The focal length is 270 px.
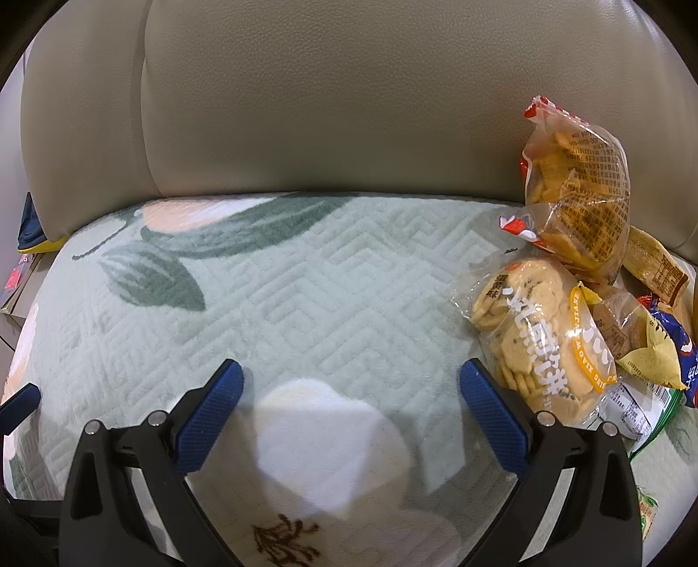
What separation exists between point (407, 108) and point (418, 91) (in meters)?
0.01

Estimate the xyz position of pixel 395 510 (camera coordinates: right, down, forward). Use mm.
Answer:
(16, 82, 72)

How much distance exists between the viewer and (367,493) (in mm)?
77

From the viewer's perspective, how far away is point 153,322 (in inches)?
4.70

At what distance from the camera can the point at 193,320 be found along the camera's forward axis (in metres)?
0.12

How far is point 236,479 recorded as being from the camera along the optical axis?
77 mm

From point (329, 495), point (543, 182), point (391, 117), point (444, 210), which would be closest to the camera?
point (329, 495)

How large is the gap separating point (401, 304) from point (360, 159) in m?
0.09

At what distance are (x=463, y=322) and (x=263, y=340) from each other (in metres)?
0.10

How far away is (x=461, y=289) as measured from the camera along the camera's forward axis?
0.13 metres

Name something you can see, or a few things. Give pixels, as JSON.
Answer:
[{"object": "orange chip bag", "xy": [575, 196]}]

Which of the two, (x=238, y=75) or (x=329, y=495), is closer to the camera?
(x=329, y=495)

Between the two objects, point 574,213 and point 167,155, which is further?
point 167,155

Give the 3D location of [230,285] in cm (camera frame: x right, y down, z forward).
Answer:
(-6.4, -0.1, 13.4)

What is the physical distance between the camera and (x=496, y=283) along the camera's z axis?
10.9cm

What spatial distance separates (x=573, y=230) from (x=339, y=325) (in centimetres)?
12.3

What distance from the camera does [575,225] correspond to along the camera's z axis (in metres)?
0.09

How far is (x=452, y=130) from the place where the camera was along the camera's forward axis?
0.439 feet
